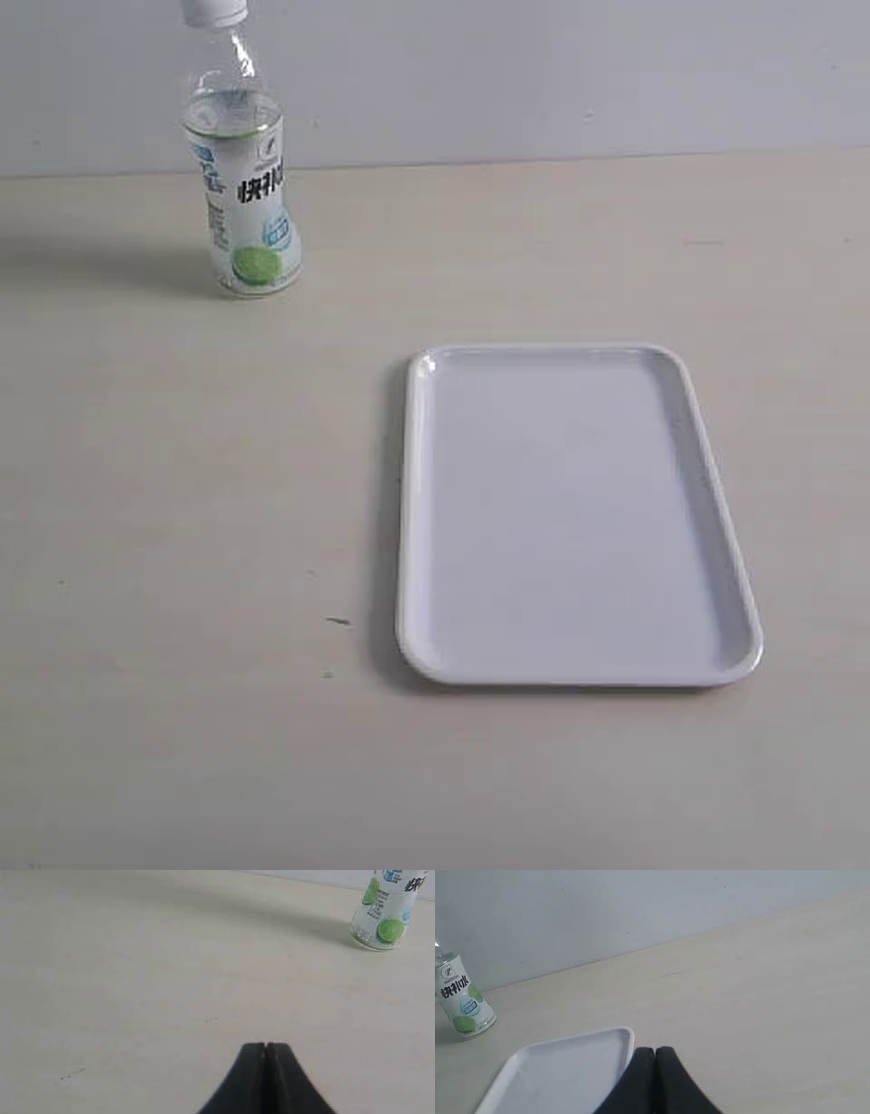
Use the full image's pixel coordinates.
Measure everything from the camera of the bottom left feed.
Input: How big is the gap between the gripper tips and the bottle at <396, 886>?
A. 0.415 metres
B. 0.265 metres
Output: A
